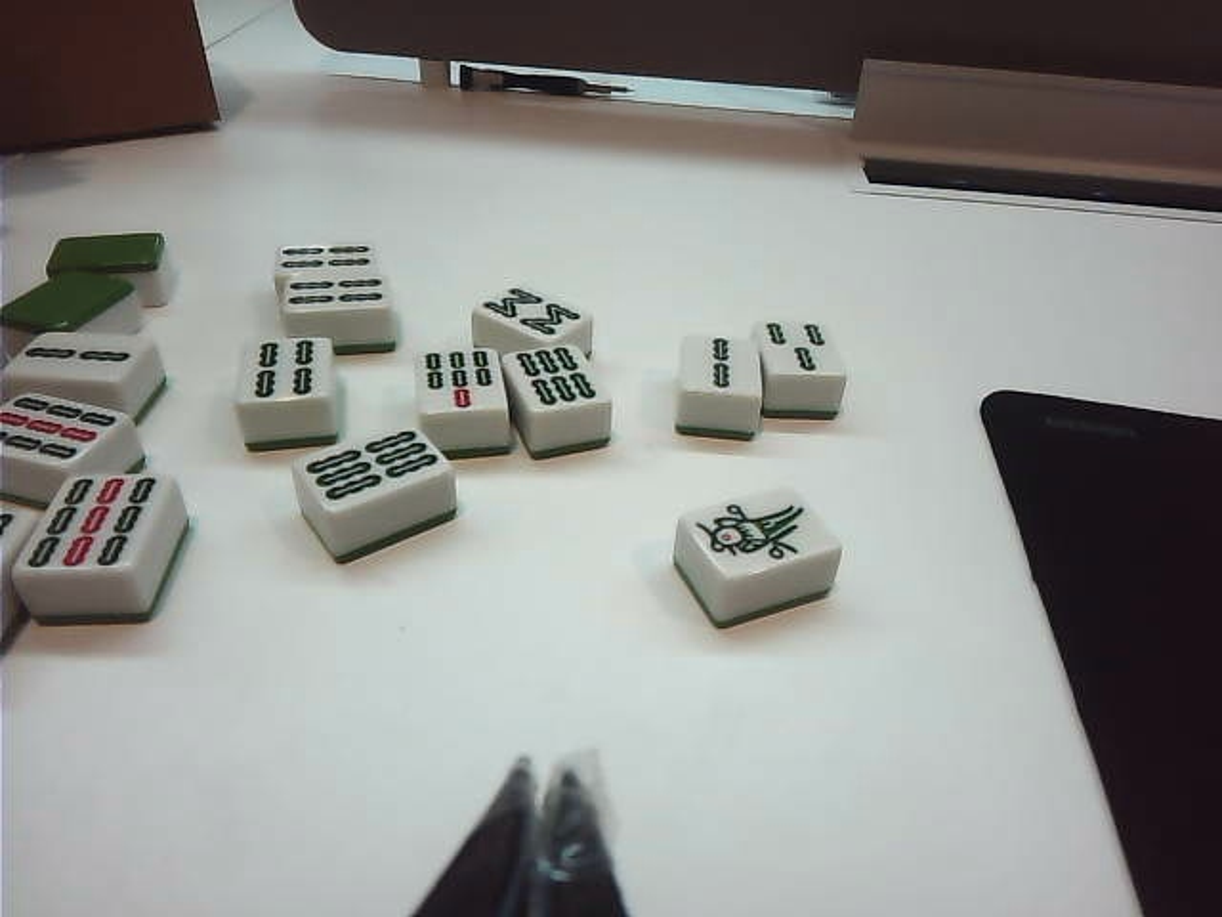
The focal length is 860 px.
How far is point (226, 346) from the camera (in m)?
0.375
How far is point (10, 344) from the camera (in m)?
0.342
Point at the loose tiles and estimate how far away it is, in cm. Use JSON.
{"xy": [375, 493], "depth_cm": 27.5}
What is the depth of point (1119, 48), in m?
0.631
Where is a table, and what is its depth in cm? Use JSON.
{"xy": [629, 744], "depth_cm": 23.5}
